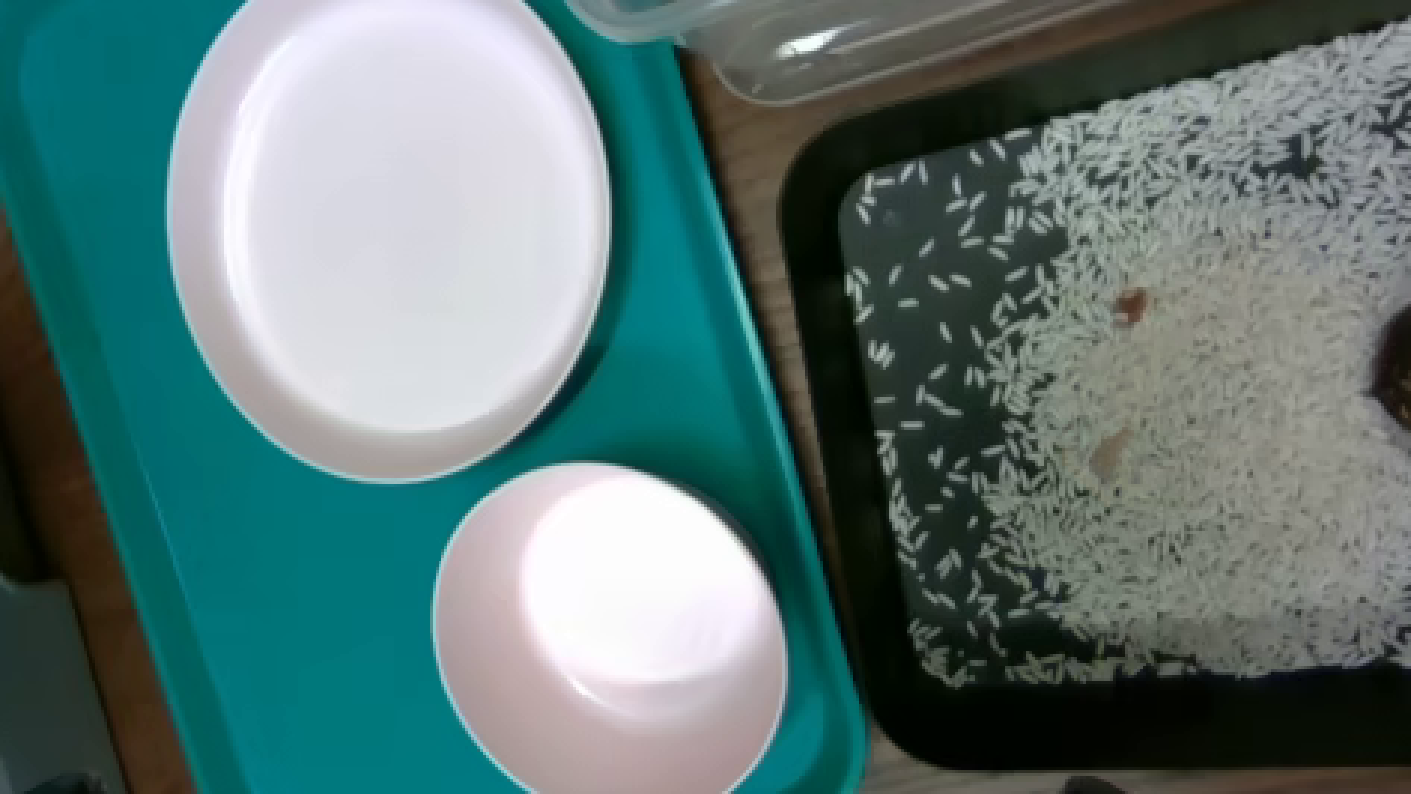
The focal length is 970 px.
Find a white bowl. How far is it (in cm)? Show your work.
Position in the image: (607, 628)
Edges: (476, 508), (744, 776)
Apparent size = √((744 - 476)² + (776 - 508)²) = 379 px
Real size ≈ 12.6 cm
Distance = focal length × real size / apparent size = 970 × 12.6 / 379 = 32.2 cm
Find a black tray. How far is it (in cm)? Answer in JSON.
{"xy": [1382, 714], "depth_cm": 26.0}
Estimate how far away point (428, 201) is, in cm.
35.1
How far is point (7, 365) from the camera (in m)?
0.464
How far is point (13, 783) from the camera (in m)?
0.437
